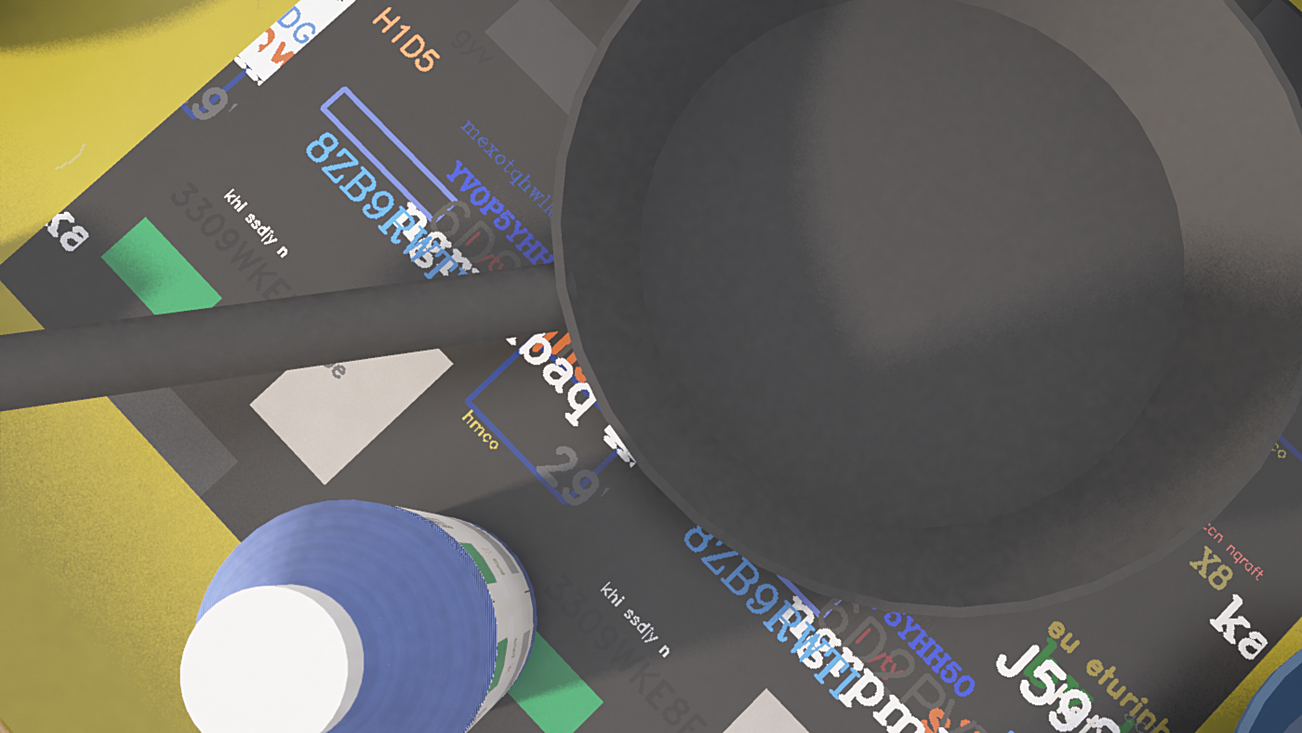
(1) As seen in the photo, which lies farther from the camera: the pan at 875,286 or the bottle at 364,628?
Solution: The pan.
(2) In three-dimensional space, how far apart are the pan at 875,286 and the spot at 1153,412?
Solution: About 10.0 cm.
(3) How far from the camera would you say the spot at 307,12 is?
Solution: About 43.2 cm.
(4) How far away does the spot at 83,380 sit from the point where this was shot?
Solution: About 34.3 cm.
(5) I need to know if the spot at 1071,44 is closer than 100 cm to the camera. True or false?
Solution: True.
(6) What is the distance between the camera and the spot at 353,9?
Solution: About 43.2 cm.
